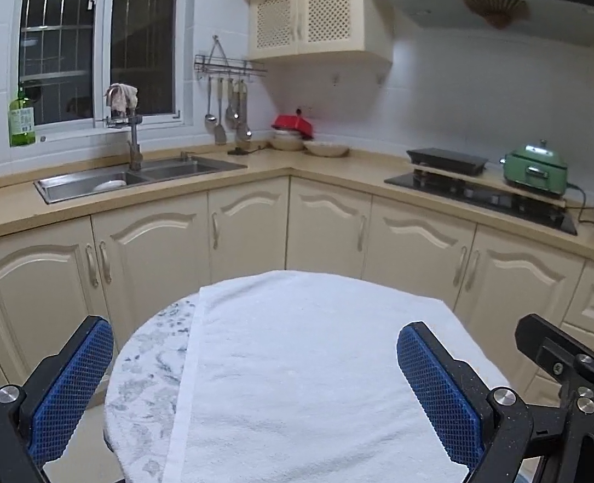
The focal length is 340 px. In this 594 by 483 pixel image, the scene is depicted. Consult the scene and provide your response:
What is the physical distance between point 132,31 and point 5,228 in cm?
128.9

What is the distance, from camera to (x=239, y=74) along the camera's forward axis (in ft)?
6.344

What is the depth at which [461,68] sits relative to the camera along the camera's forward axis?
145.8 cm

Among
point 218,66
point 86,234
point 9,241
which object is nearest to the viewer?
point 9,241

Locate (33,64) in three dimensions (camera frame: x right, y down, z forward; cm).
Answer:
(-122.3, -83.6, 115.4)

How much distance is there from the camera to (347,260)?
153.2cm

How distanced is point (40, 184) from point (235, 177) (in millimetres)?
817

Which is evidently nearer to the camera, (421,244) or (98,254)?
(98,254)

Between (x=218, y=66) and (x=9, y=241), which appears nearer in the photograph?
(x=9, y=241)

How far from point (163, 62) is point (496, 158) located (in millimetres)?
1799

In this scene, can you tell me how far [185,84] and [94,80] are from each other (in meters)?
0.514

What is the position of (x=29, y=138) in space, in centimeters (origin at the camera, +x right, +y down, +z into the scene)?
(-116.6, -45.0, 117.5)

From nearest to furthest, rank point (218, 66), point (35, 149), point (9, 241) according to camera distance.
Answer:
point (9, 241) → point (35, 149) → point (218, 66)

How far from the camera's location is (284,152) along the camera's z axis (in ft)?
6.374

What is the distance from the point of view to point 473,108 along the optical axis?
4.856 feet

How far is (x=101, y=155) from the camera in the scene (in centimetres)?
144.9

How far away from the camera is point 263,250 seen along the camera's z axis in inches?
65.54

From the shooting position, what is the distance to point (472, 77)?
4.707 feet

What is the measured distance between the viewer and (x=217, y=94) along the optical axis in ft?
6.151

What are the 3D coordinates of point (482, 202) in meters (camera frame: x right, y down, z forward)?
(0.683, -0.135, 1.158)

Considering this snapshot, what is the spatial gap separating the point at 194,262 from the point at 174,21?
1.361 m

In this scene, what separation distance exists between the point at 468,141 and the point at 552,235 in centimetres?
78.4
